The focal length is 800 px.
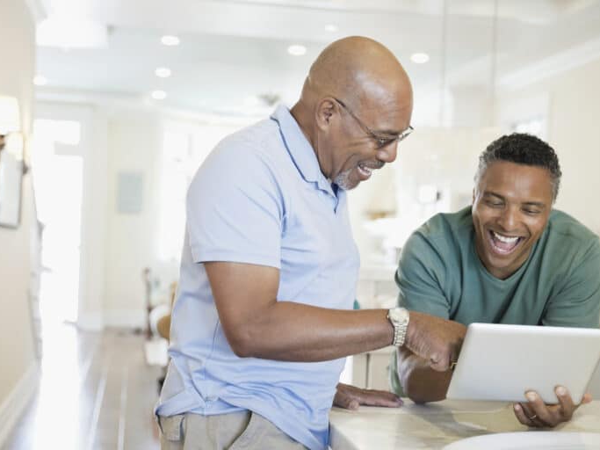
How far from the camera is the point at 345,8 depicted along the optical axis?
5.44m

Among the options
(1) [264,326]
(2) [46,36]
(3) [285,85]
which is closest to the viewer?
(1) [264,326]

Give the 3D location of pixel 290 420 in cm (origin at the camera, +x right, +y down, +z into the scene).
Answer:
(-2, 32, 132)

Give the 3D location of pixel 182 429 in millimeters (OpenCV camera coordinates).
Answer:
(-195, 338, 1321)

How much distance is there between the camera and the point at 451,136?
5.76m

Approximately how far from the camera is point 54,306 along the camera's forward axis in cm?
1004

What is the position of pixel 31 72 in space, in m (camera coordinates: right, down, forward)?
(-1.90, -1.08, 5.65)

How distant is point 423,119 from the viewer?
1000 cm

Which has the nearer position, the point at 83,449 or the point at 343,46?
the point at 343,46

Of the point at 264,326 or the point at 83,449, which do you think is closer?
the point at 264,326

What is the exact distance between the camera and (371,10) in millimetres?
5462

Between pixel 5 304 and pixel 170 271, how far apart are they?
12.4 ft

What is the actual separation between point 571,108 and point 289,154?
6.33 m

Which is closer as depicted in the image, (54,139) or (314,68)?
(314,68)

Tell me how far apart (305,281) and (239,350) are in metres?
0.17

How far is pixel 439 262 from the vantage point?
189 centimetres

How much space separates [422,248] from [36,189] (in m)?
8.72

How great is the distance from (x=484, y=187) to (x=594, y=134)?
5388 mm

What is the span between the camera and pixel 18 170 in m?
4.95

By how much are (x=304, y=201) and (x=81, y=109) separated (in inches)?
359

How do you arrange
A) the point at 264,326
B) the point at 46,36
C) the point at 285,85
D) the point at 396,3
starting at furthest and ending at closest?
the point at 285,85 → the point at 46,36 → the point at 396,3 → the point at 264,326

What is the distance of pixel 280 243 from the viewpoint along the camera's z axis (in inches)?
49.5

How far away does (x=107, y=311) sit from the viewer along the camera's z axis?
33.8 feet
